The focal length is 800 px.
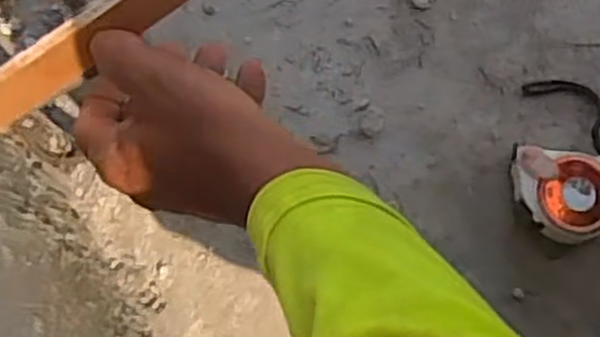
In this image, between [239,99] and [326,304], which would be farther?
[239,99]

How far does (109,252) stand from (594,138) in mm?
370

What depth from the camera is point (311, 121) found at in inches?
24.12

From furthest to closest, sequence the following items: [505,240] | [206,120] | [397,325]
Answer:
[505,240]
[206,120]
[397,325]

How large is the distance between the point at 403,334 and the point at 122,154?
0.170 m

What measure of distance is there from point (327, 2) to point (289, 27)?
0.037 metres

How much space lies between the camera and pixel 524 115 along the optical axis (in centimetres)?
60.8

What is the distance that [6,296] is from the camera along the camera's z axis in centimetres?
39.3

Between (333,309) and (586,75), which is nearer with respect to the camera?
(333,309)

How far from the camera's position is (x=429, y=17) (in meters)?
0.625

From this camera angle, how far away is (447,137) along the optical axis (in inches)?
23.94

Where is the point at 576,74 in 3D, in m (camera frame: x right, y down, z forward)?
(0.220, -0.074, 0.610)

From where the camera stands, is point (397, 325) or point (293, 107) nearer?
point (397, 325)

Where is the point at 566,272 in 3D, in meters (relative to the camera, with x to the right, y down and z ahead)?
(0.198, 0.078, 0.585)

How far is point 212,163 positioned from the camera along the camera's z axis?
0.340m

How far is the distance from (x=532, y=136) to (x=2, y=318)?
15.69 inches

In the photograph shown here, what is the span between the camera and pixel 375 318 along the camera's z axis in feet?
0.838

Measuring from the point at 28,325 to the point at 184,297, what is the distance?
0.690 ft

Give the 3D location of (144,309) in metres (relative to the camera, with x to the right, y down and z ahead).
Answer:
(-0.109, 0.099, 0.598)

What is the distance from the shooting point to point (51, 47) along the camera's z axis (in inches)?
14.94

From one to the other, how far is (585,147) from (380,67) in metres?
0.172

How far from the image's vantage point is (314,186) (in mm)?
310

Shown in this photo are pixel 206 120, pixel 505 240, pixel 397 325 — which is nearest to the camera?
pixel 397 325
